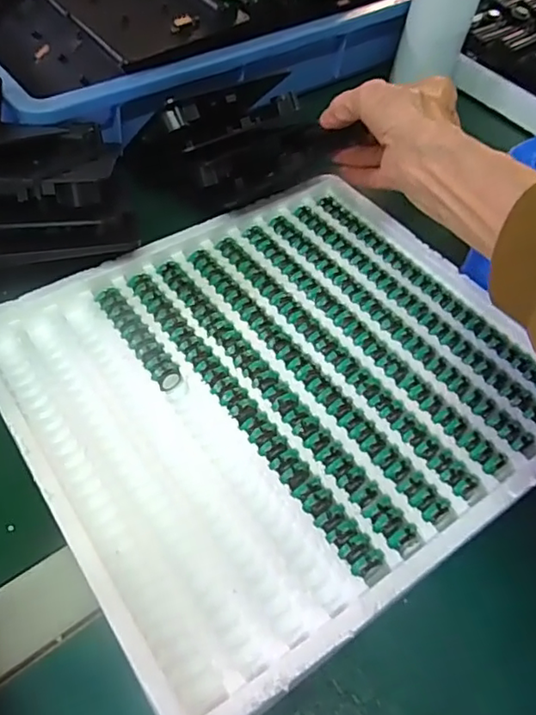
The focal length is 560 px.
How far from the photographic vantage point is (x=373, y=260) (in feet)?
1.430

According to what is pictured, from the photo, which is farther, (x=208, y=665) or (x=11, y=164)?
(x=11, y=164)

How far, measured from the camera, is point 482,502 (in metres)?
0.311

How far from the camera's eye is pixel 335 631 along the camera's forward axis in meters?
0.262

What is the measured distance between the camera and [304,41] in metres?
0.561

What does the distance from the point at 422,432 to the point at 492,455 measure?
42mm

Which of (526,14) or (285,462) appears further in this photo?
(526,14)

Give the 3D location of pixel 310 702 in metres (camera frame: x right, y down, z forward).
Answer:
(0.020, 0.168, 0.278)

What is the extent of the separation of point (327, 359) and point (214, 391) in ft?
0.257

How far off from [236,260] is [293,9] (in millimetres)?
321

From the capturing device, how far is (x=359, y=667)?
288mm

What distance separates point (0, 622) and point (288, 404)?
0.634 feet

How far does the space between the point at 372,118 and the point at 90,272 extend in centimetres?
21.8

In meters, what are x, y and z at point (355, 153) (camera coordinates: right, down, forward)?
(0.067, -0.157, 0.437)

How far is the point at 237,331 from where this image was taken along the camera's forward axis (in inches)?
15.01

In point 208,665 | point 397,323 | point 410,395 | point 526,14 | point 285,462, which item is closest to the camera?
point 208,665

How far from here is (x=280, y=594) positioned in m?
0.283

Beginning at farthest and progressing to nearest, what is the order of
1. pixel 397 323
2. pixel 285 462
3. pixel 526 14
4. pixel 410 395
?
pixel 526 14 > pixel 397 323 > pixel 410 395 > pixel 285 462

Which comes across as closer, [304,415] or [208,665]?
[208,665]

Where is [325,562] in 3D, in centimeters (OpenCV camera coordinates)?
(2.9, 10.6, 29.4)

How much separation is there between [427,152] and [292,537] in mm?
232

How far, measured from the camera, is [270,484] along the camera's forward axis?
1.040ft

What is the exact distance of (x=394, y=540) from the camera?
30.0 centimetres
